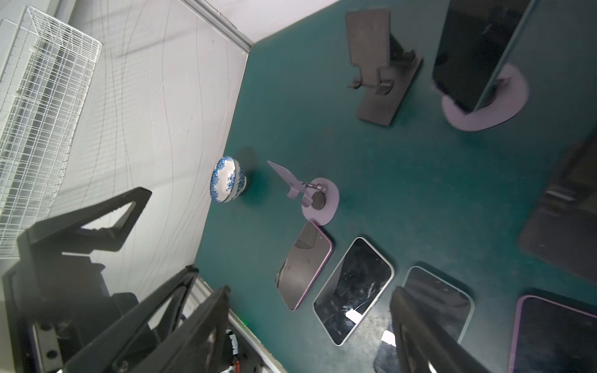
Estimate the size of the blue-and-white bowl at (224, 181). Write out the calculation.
Physical size ≈ 12.2 cm
Edge pixels: (228, 156), (228, 201)
Size in pixels = 201 − 156 = 45 px
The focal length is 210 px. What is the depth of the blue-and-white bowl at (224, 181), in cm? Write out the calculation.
Distance = focal length × physical size ÷ size in pixels = 210 × 12.2 ÷ 45 = 56.9 cm
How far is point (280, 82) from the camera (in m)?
0.569
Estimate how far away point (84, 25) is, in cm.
46.6
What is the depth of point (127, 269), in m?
0.569
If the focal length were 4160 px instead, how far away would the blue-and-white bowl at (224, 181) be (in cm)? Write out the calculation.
Distance = focal length × physical size ÷ size in pixels = 4160 × 12.2 ÷ 45 = 1127.8 cm
